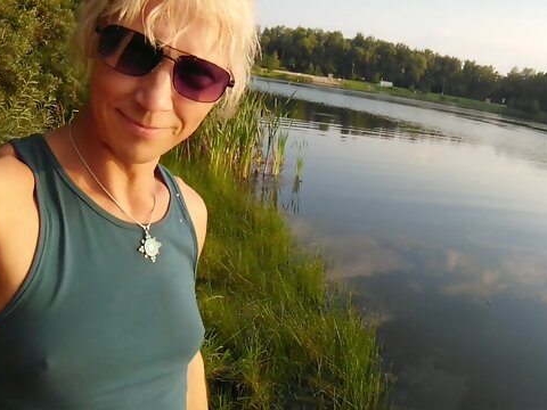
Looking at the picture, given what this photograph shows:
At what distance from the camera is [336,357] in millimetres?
4104

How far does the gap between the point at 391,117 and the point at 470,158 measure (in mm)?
13071

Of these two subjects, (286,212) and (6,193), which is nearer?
(6,193)

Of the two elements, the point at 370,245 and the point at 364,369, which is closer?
the point at 364,369

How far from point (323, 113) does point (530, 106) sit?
44213mm

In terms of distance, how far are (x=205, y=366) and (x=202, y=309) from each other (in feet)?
2.24

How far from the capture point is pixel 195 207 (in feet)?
4.71

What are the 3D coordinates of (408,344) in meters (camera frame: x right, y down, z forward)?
(1.32, 1.36, 5.24)

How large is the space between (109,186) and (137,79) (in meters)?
0.23

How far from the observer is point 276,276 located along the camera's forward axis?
5199 millimetres

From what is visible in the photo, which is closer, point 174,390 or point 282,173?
point 174,390

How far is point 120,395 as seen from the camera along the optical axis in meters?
1.14

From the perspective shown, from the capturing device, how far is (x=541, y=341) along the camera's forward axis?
5.75m

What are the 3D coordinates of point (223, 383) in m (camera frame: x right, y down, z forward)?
(-0.35, 1.25, 3.84)

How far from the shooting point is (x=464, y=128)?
2956 centimetres

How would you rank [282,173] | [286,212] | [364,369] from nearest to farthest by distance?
[364,369] < [286,212] < [282,173]

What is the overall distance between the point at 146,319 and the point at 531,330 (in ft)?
19.3

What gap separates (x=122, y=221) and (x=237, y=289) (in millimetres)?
3946

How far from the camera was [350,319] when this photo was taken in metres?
4.27

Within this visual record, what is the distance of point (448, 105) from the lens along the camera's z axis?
6244 cm

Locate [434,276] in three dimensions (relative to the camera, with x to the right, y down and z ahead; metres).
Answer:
(2.12, 0.94, 7.06)

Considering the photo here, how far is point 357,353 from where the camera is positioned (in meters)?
4.12

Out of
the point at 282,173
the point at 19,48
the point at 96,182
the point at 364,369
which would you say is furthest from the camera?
the point at 282,173
